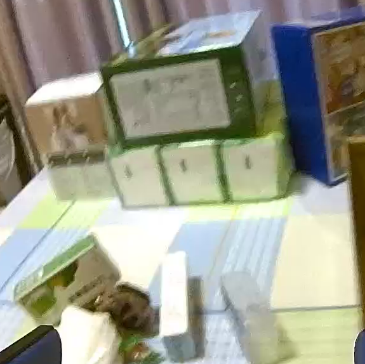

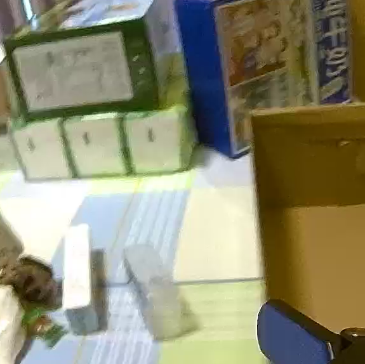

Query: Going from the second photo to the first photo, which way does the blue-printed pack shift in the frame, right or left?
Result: right
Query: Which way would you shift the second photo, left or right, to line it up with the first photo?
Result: right
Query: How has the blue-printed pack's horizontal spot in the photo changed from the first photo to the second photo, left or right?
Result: left
